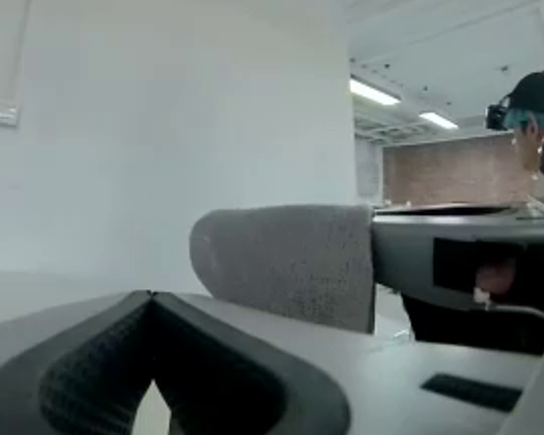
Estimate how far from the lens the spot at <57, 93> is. 2.8 ft.
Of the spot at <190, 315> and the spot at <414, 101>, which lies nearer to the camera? The spot at <190, 315>.
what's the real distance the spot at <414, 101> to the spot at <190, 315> 17.4 ft.
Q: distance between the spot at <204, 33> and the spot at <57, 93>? 2.6 ft.
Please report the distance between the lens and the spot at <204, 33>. 4.2 ft.
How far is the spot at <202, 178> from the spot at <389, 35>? 8.5 ft.
